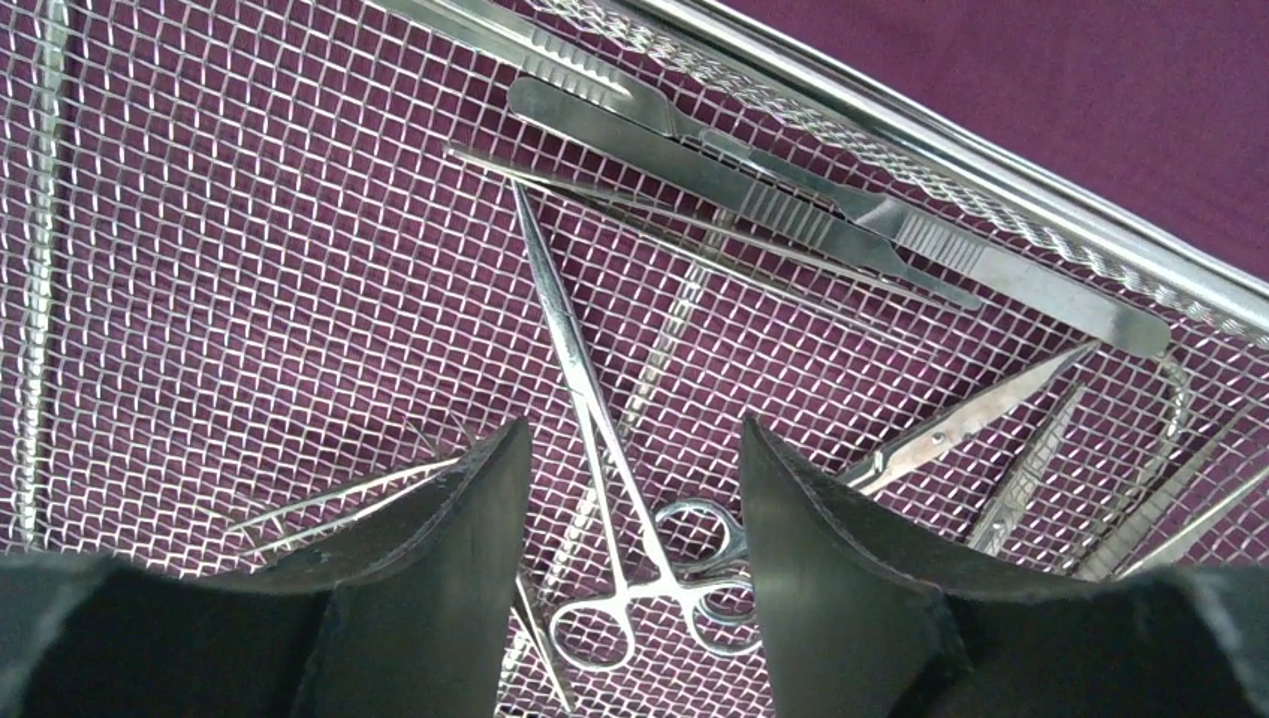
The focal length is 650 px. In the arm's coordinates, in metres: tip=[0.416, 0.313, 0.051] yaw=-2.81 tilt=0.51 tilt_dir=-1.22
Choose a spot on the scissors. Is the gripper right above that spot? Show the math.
Scissors: pixel (684, 591)
Spot straight below the gripper: (635, 380)
Gap right in the picture ≈ 0.015 m
Gap up in the picture ≈ -0.070 m
Picture right, in the arm's axes = (cos(yaw), sin(yaw)) = (cos(-2.81), sin(-2.81)) = (-0.946, -0.326)
Picture up, in the arm's axes = (-sin(yaw), cos(yaw)) = (0.326, -0.946)
Move = gap right * picture right + gap up * picture up = 0.015 * (-0.946, -0.326) + (-0.070) * (0.326, -0.946) = (-0.037, 0.061) m
Goal = tip + move = (0.416, 0.313) + (-0.037, 0.061) = (0.379, 0.374) m
Distance to move = sqrt((-0.037)^2 + 0.061^2) = 0.071 m
Lined up (within 0.02 m)? 0.071 >= 0.02, so no
